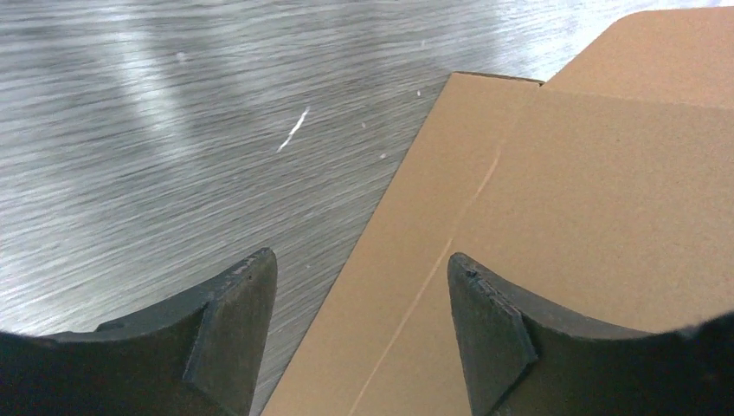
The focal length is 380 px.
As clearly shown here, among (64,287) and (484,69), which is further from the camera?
(484,69)

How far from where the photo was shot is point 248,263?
0.404 ft

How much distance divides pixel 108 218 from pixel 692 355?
0.553ft

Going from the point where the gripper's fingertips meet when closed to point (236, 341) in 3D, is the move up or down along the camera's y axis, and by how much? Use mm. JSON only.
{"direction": "down", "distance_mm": 18}

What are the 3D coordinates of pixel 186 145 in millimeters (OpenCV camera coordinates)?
(-72, -26, 149)

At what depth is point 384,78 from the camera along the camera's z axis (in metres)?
0.199

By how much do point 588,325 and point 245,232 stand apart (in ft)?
0.492

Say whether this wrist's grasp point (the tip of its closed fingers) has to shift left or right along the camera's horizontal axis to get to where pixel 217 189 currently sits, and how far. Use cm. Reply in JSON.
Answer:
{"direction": "left", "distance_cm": 6.3}

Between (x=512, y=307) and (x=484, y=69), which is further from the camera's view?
(x=484, y=69)

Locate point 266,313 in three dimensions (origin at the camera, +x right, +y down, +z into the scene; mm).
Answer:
(-36, 37, 134)

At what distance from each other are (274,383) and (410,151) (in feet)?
0.552

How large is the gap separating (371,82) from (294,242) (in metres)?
0.093

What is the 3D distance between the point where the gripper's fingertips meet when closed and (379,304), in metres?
0.064

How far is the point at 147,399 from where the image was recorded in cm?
6.3

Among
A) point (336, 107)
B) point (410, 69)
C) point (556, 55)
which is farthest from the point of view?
point (556, 55)

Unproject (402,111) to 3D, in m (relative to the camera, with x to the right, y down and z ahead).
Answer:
(0.021, -0.057, 0.216)

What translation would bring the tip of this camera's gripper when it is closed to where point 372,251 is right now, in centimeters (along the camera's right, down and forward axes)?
(0.6, 0.7, 7.3)

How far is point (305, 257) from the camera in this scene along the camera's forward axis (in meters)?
0.212

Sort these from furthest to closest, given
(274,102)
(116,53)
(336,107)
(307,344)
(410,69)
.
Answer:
(307,344), (410,69), (336,107), (274,102), (116,53)

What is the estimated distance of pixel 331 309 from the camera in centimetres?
22.7

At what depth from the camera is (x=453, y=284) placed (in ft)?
0.441

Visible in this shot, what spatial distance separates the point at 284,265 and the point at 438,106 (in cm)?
13.1

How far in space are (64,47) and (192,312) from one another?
0.324 feet

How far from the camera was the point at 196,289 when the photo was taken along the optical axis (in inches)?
3.88

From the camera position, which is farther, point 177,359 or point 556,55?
point 556,55

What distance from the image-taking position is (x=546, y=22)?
0.271m

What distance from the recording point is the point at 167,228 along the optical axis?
0.157m
